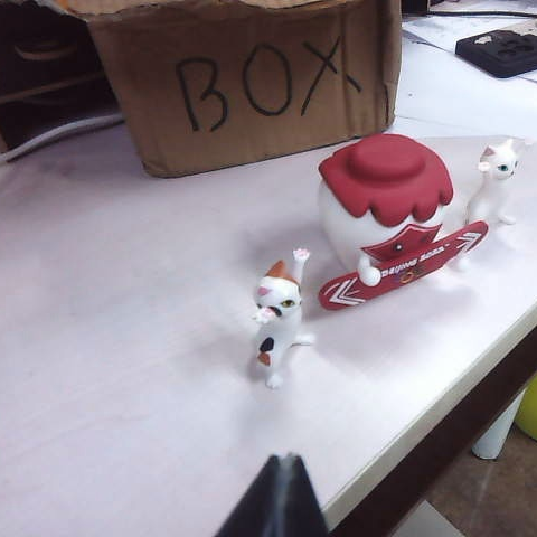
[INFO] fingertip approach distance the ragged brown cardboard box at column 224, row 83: 28.1 centimetres
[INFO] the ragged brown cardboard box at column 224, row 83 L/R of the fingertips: left
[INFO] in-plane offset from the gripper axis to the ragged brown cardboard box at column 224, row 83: 6.6 centimetres left, 2.5 centimetres up
